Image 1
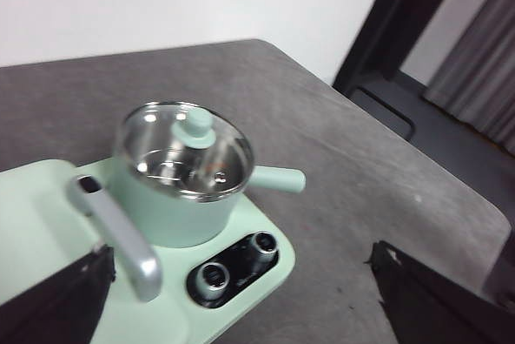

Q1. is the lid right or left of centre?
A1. left

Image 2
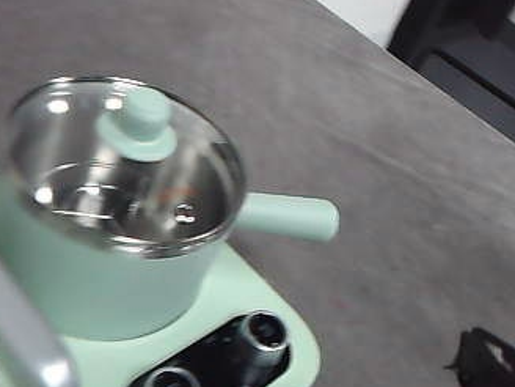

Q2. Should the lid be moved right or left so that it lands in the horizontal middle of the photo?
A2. right

